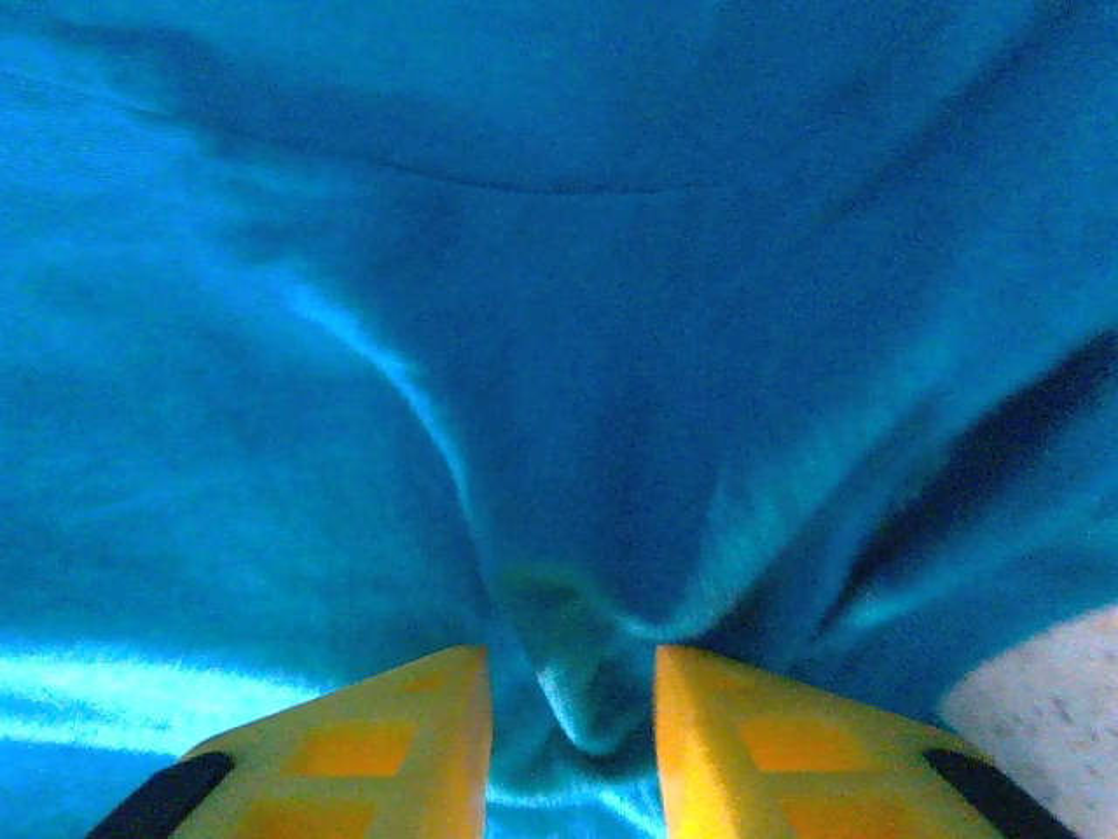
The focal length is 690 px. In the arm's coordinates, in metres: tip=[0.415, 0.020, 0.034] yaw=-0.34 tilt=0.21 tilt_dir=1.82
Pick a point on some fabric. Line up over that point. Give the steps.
Fabric: pixel (572, 336)
Where the gripper would land: (577, 646)
Offset right in the image ≈ -0.001 m
Offset up in the image ≈ 0.045 m
Image right, in the arm's axes = (cos(yaw), sin(yaw)) = (cos(-0.34), sin(-0.34)) = (0.943, -0.333)
Image up, in the arm's axes = (-sin(yaw), cos(yaw)) = (0.333, 0.943)
Move = offset right × image right + offset up × image up = -0.001 × (0.943, -0.333) + 0.045 × (0.333, 0.943) = (0.014, 0.043) m
Goal = tip + move = (0.415, 0.020) + (0.014, 0.043) = (0.429, 0.063) m
Distance to move = √(0.014² + 0.043²) = 0.045 m
Lined up before the move (within 0.02 m)? 0.045 ≥ 0.02, so no
